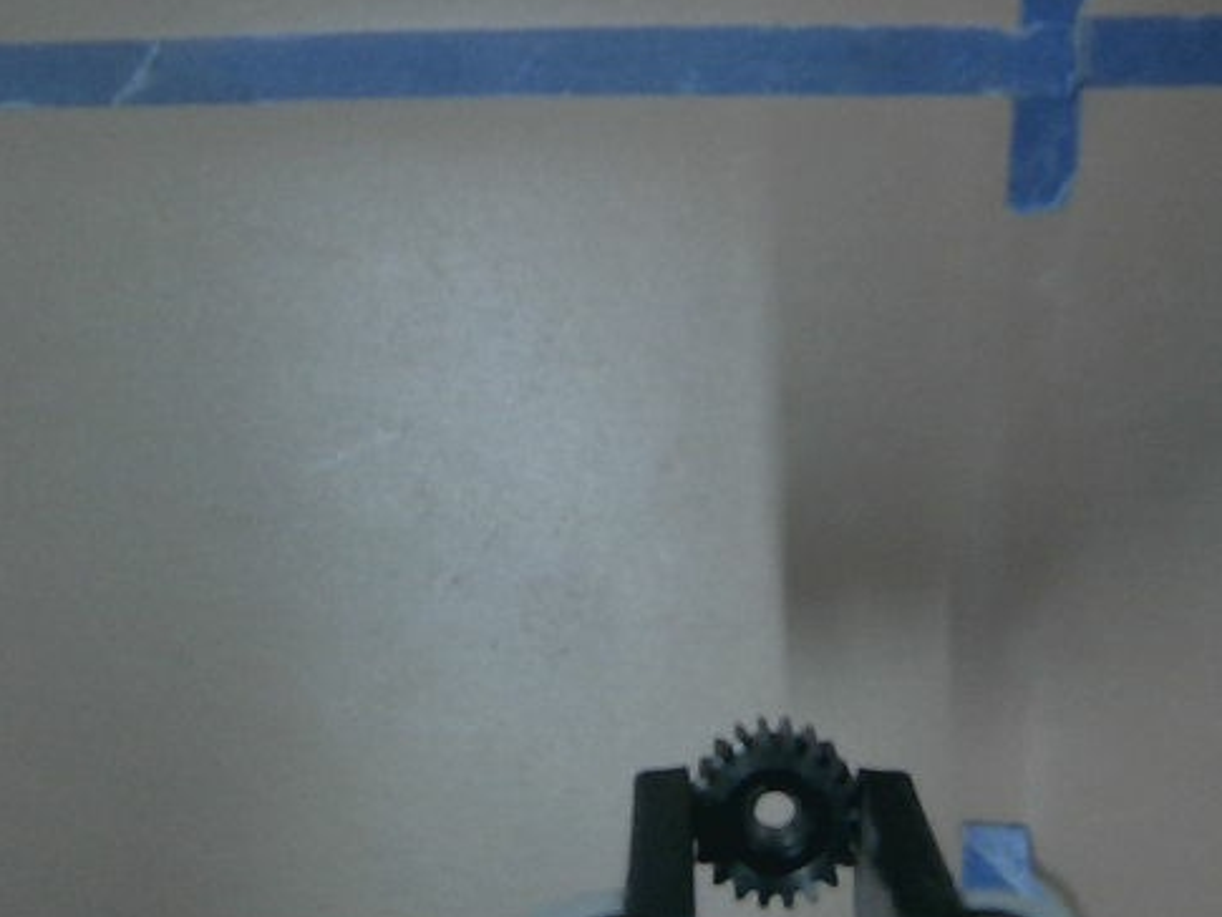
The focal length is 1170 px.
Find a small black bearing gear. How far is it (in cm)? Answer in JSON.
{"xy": [777, 799], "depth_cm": 16.7}
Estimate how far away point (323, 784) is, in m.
0.209
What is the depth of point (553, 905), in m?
0.206
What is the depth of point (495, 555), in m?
0.195
